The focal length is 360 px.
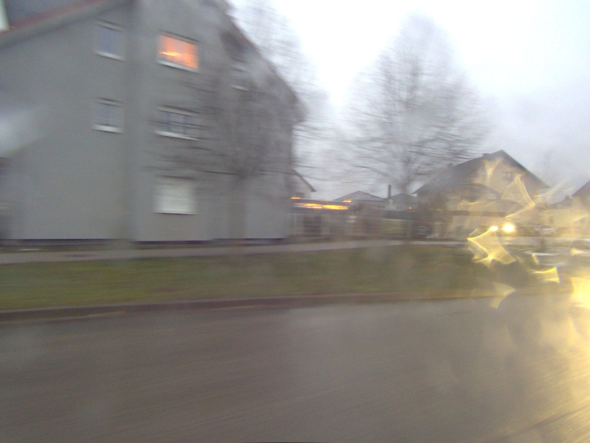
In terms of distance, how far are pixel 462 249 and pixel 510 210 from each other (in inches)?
1757

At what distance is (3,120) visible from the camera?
12.0 meters

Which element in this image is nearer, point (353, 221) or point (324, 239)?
point (324, 239)

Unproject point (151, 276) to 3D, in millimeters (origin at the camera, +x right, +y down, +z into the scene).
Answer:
(-3272, 1204, 8162)

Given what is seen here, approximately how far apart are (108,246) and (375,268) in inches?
379

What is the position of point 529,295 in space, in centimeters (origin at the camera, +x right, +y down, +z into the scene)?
(500, 151, 785)

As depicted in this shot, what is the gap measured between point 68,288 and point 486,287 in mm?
8879

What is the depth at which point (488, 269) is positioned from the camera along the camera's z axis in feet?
34.7

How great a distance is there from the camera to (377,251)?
13.7 meters

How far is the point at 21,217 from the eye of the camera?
488 inches

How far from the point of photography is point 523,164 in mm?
51160

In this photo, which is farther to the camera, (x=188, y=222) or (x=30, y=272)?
(x=188, y=222)

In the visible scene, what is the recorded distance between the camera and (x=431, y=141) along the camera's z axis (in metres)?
12.4

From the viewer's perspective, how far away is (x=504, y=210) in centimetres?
5218

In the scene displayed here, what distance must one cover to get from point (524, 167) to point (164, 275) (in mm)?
56436

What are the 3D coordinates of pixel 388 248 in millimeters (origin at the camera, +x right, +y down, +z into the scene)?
(3672, 1019, 14433)

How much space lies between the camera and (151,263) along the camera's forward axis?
9686 mm

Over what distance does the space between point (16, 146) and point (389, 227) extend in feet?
58.0

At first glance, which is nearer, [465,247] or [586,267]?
[586,267]

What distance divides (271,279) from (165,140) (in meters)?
9.06

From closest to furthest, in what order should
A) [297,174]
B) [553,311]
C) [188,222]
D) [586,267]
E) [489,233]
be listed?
1. [553,311]
2. [297,174]
3. [586,267]
4. [188,222]
5. [489,233]

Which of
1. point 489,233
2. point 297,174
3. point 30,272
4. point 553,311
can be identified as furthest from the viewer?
point 489,233

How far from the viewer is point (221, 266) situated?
938 cm
